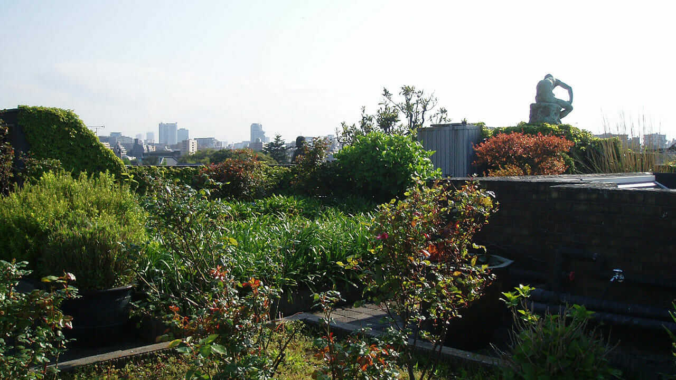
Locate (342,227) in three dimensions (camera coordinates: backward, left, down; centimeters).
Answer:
(-633, -6, 48)

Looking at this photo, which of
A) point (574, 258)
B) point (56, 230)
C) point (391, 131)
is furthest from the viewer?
point (391, 131)

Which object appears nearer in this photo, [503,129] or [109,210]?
[109,210]

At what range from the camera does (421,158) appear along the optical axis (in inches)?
349

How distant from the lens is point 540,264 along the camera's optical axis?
399 centimetres

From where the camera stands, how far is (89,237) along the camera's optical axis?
13.4 ft

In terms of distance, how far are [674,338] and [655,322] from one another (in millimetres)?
418

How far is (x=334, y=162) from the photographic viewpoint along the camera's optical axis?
31.6 ft

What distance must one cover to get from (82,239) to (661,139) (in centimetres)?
1182

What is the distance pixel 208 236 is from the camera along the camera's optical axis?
321cm

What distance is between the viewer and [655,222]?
10.6 ft

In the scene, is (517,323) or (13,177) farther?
(13,177)

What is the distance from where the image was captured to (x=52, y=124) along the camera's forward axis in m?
9.27

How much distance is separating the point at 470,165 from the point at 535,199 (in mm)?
9787

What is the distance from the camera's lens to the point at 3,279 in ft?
8.84

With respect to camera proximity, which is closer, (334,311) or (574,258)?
(574,258)

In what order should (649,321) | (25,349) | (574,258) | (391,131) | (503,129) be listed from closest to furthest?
(25,349), (649,321), (574,258), (503,129), (391,131)

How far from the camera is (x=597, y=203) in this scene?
3.47 meters

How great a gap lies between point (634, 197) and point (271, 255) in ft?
10.5

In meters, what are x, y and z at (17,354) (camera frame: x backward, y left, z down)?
(-2.69, 1.76, 0.90)

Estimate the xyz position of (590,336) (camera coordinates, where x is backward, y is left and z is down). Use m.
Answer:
(-2.55, -1.31, 0.76)

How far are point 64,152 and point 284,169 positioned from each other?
4230mm

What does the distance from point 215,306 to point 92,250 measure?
2012 mm
